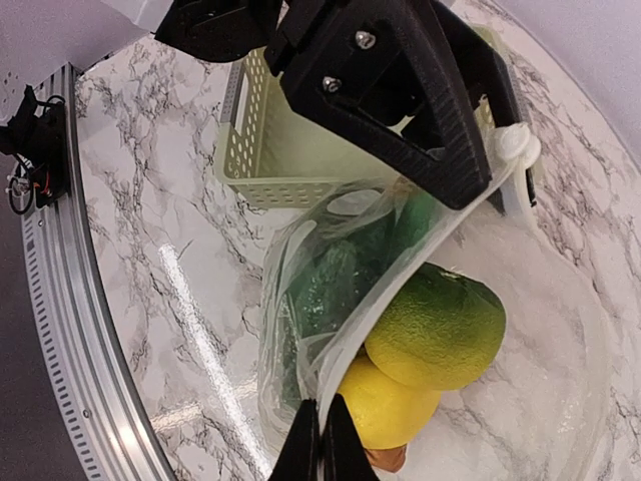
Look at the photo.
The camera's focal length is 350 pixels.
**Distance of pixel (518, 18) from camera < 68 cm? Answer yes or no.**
yes

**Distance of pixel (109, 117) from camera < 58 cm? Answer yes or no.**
yes

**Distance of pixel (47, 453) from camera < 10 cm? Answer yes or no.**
no

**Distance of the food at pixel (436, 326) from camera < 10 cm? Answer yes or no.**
no

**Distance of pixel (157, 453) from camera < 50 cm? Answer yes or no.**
yes

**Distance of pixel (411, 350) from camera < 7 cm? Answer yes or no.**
no

